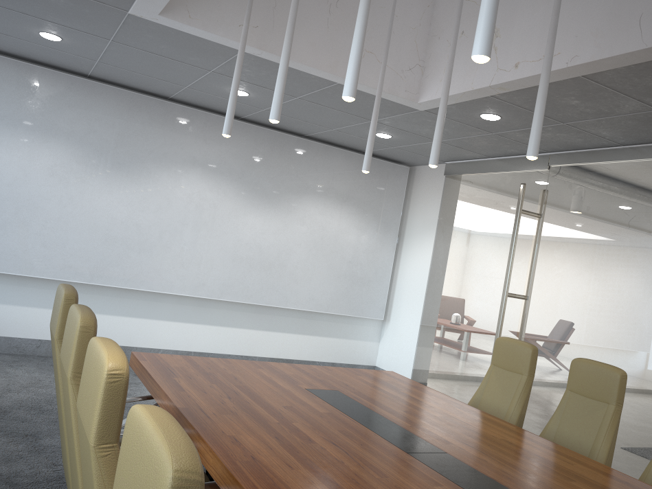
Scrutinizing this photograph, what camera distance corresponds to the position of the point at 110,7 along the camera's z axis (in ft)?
16.3

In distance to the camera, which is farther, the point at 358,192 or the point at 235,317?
the point at 358,192

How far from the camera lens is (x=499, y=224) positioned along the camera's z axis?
7.87 metres

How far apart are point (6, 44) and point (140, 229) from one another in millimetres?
2548

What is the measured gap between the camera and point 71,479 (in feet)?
9.59

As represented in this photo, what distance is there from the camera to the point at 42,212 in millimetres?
7325

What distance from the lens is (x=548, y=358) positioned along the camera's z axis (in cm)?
685

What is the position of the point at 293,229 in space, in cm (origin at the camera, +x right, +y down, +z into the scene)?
(-48, -22, 884)

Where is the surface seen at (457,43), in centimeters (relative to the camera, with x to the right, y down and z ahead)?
(123, -188, 568)

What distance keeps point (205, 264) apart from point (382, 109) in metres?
3.28

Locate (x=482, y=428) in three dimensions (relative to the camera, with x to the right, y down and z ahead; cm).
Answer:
(100, 118, 389)

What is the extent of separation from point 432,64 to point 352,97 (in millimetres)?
3187

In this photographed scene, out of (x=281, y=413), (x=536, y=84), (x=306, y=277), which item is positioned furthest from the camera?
(x=306, y=277)

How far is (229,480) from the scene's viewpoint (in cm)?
245

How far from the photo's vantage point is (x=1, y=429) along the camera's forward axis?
4.93m

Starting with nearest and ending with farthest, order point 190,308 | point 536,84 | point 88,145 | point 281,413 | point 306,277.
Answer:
point 281,413
point 536,84
point 88,145
point 190,308
point 306,277

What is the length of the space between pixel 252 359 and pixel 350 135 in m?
3.51

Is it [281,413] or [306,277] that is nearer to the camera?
[281,413]

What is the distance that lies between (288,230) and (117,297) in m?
2.49

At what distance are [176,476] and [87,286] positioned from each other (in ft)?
23.8

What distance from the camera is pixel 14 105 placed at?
7121 millimetres

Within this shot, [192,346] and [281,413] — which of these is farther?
[192,346]

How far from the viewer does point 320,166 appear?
898cm
